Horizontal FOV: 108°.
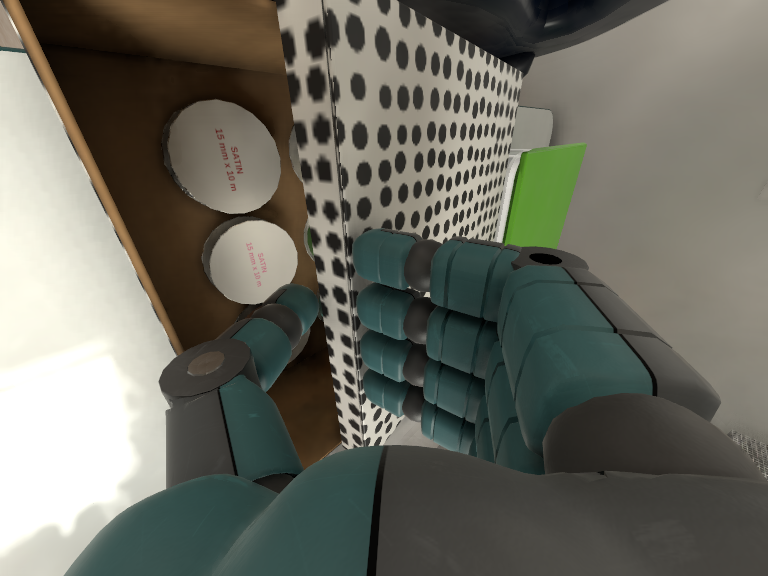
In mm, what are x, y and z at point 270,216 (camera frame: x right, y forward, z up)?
(-100, 246, 63)

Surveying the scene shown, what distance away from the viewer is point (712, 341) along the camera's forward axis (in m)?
0.585

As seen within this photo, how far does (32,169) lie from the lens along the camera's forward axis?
0.150 m

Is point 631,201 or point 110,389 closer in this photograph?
point 110,389

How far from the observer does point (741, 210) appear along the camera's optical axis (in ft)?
1.637

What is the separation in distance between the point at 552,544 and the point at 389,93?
0.157 metres

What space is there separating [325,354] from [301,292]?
0.190 metres

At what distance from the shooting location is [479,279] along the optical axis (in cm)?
9.6

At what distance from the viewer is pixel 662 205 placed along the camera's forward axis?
1.861ft

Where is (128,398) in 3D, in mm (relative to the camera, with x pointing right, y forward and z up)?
(-199, 217, -86)

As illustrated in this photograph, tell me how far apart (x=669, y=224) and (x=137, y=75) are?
83.4 cm

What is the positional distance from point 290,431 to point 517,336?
243 mm

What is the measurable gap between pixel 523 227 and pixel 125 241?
0.383 m

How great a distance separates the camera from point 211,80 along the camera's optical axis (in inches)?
7.39

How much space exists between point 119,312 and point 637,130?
84.7 centimetres

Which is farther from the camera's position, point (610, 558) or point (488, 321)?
point (488, 321)

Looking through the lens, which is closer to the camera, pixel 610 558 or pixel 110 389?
pixel 610 558

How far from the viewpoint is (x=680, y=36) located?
480 millimetres

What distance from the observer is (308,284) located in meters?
0.298

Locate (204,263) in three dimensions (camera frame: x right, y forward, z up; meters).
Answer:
(-0.141, 0.219, 0.019)

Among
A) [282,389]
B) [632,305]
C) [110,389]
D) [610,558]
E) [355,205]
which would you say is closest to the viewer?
[610,558]

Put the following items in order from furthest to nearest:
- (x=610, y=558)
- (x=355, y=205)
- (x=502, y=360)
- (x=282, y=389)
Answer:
(x=282, y=389) > (x=355, y=205) > (x=502, y=360) > (x=610, y=558)

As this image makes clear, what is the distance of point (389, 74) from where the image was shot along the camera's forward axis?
0.128 metres
